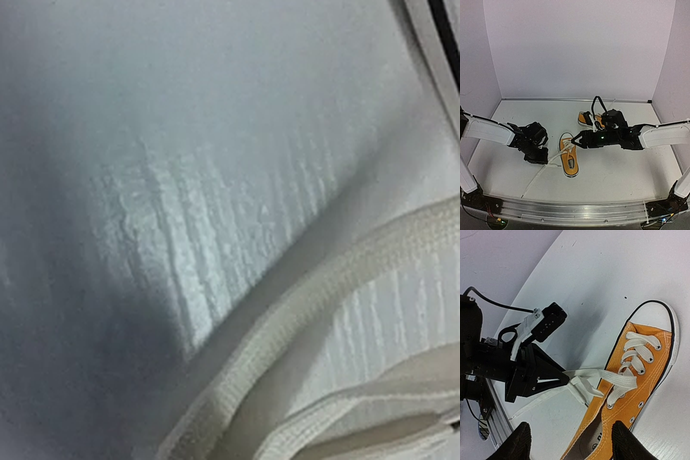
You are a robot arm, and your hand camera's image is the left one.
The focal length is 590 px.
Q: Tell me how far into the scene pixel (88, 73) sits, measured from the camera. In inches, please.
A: 3.2 in
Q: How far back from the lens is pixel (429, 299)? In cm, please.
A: 11.1 cm
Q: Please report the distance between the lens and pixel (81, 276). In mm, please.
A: 88 mm
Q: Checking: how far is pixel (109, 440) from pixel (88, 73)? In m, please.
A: 0.061 m
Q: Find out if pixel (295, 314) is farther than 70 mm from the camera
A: Yes
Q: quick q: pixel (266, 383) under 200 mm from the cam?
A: Yes
